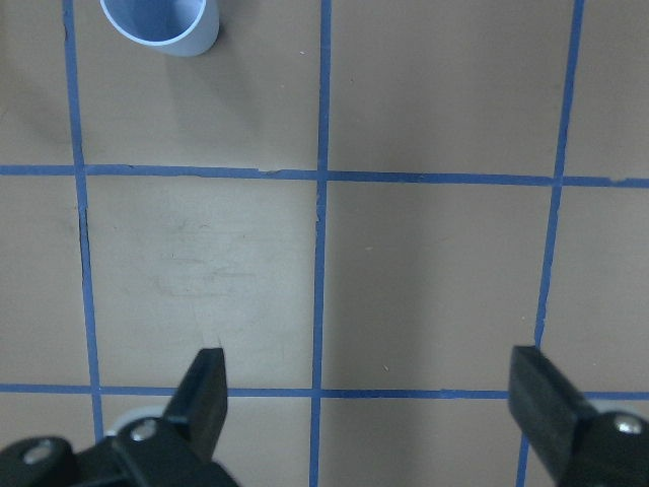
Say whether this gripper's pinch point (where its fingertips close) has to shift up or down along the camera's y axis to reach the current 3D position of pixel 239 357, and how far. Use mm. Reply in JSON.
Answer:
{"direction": "down", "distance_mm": 86}

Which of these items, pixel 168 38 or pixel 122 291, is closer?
pixel 168 38

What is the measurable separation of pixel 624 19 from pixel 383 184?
0.902 feet

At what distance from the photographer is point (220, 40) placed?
0.443m

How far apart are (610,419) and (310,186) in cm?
39.2

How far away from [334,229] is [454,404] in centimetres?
24.0

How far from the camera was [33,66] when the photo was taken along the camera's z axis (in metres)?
0.443

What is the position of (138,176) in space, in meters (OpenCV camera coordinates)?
(-0.191, -0.065, 0.466)

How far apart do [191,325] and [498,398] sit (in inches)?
13.61

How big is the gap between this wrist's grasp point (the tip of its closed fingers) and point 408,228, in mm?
336

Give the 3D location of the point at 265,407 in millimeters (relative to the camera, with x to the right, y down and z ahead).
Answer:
(-75, 182, 522)

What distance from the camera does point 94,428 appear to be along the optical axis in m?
0.522

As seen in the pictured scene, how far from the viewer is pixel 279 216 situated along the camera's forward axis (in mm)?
479

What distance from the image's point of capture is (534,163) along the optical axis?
47.5cm

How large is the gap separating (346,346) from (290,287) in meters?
0.089

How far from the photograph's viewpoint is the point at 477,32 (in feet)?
1.468

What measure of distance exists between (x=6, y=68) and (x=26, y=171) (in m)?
0.097

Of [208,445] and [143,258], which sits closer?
[208,445]

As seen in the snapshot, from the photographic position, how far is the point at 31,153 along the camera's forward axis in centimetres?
45.9

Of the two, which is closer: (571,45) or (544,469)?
(571,45)

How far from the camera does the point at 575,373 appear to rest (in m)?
0.525

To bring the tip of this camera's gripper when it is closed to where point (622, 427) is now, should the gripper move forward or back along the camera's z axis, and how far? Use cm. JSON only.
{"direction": "back", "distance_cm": 6.2}

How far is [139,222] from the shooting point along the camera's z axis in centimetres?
47.6

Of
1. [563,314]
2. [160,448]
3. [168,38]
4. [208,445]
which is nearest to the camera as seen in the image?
[160,448]

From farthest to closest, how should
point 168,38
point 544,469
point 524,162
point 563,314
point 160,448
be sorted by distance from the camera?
1. point 544,469
2. point 563,314
3. point 524,162
4. point 168,38
5. point 160,448

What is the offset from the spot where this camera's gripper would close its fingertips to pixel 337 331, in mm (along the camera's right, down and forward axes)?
(-7, 57, 346)

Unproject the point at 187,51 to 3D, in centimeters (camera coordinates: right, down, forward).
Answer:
(-11.9, -15.5, 38.6)
